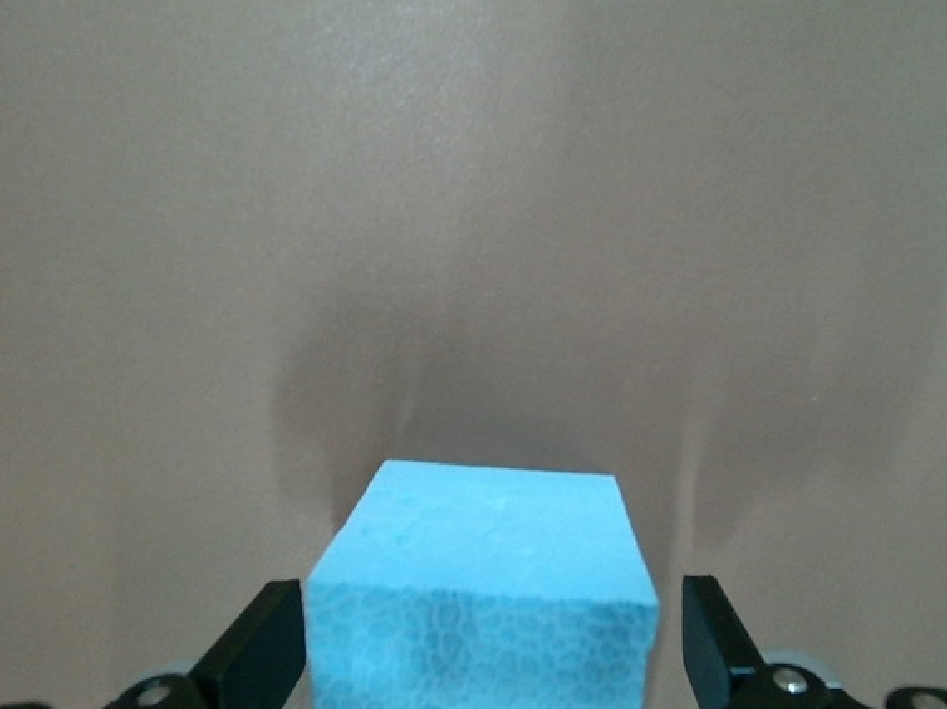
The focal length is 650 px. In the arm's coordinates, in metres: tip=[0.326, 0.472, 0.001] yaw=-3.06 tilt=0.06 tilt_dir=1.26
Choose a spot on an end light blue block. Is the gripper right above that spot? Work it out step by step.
End light blue block: at (480, 616)
Where the gripper would land: (494, 578)
Gap right in the image ~ 0.003 m
Gap up in the image ~ 0.026 m, after correcting for the viewing angle (in raw pixels, the point is below the landing spot)
Image right, in the arm's axes = (cos(yaw), sin(yaw)) = (cos(-3.06), sin(-3.06)) = (-0.997, -0.082)
Image up, in the arm's axes = (-sin(yaw), cos(yaw)) = (0.082, -0.997)
Move = gap right * image right + gap up * image up = 0.003 * (-0.997, -0.082) + 0.026 * (0.082, -0.997) = (-0.001, -0.026) m
Goal = tip + move = (0.326, 0.472) + (-0.001, -0.026) = (0.325, 0.446) m
Length of the move = sqrt((-0.001)**2 + (-0.026)**2) = 0.026 m
Lined up (within 0.02 m)? 0.026 >= 0.02, so no
